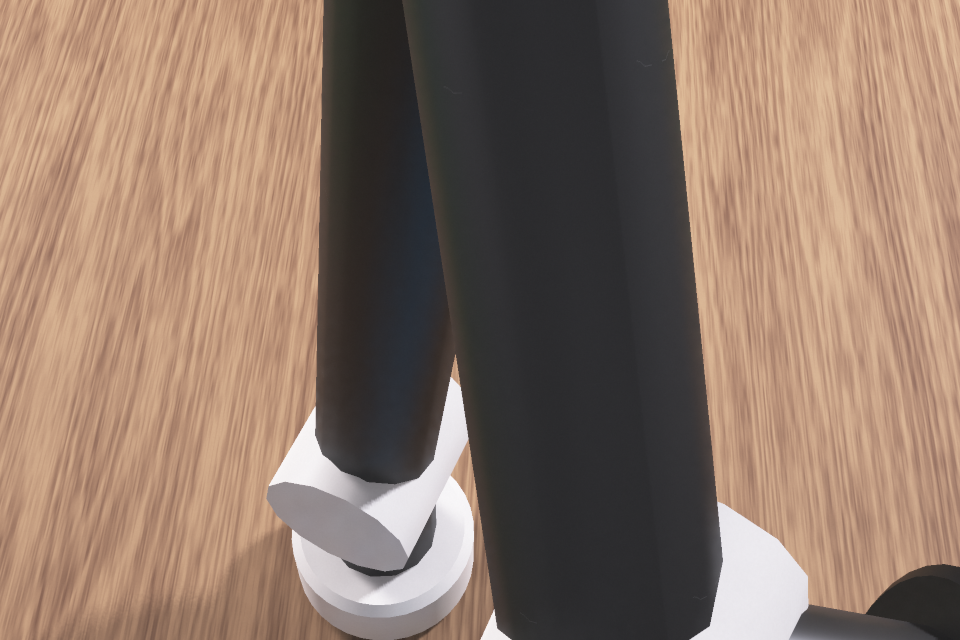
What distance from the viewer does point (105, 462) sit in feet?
2.024

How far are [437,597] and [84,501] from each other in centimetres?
17.7

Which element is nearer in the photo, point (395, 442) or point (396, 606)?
point (395, 442)

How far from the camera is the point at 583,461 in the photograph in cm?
22.9

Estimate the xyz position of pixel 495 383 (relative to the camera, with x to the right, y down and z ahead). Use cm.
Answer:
(0.3, 1.1, 23.2)

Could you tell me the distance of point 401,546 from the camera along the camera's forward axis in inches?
18.92

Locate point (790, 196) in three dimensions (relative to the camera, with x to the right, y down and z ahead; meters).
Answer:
(0.167, -0.067, 0.710)

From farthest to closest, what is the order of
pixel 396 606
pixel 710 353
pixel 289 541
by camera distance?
pixel 710 353 > pixel 289 541 > pixel 396 606

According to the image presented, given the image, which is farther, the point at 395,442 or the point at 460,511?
the point at 460,511

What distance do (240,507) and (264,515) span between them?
0.039 ft

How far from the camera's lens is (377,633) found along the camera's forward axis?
1.839ft

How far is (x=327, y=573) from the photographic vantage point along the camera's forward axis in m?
0.551

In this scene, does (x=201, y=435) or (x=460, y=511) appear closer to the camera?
(x=460, y=511)

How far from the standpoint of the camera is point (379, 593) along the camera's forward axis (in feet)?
1.793

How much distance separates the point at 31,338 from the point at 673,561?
0.491 m

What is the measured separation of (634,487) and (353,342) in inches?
6.92

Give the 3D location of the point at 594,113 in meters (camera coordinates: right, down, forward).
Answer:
(0.019, -0.033, 0.214)

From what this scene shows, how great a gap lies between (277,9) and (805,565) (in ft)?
1.446

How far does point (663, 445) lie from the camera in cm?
23.2

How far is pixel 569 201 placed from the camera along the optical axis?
0.216 m

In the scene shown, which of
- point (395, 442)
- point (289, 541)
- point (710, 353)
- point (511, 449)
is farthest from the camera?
point (710, 353)

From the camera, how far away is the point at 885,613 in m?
0.304

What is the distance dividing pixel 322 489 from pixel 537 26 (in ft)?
0.951
